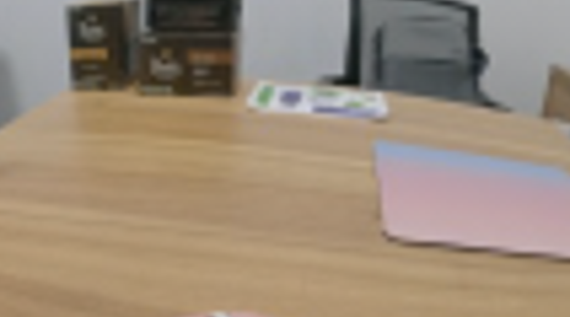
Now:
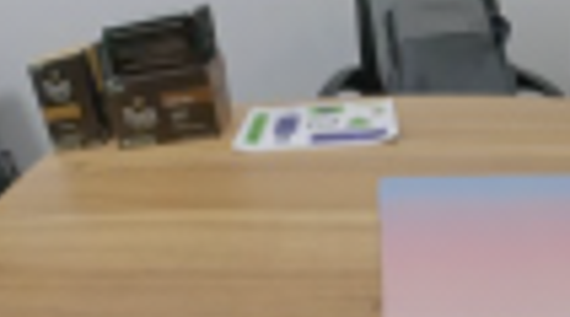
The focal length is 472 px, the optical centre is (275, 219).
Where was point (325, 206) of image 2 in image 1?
[329, 153]
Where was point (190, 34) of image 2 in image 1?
[225, 5]
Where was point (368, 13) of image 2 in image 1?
[359, 29]
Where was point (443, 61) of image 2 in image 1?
[422, 81]
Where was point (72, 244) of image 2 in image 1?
[101, 154]
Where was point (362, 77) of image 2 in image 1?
[348, 82]
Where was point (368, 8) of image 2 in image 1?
[360, 24]
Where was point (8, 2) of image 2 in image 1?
out of view
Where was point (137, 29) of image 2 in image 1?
out of view
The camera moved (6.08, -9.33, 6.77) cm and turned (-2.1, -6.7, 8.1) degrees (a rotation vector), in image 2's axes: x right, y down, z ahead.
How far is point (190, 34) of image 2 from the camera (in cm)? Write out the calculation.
Same point in image 1: (225, 5)
Lens distortion: too large to triangulate
Depth by eye ≈ 54.1 cm
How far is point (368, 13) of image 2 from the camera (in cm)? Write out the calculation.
Same point in image 1: (359, 29)
Lens distortion: too large to triangulate
Depth by eye ≈ 122.2 cm
